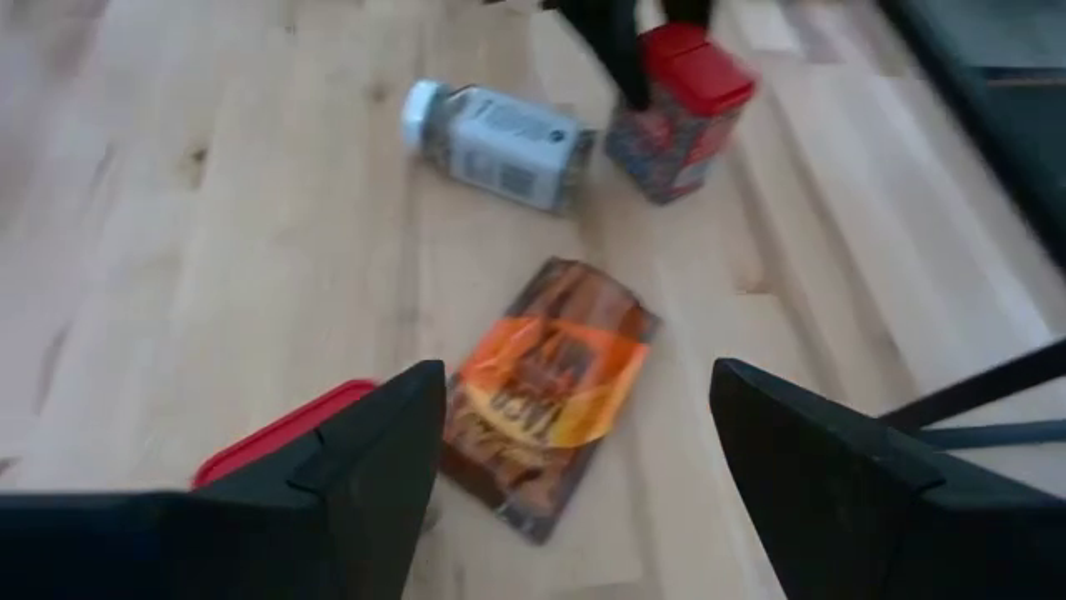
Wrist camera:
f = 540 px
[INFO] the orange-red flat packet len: 12.4 cm
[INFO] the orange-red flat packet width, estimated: 7.6 cm
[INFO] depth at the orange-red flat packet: 25.9 cm
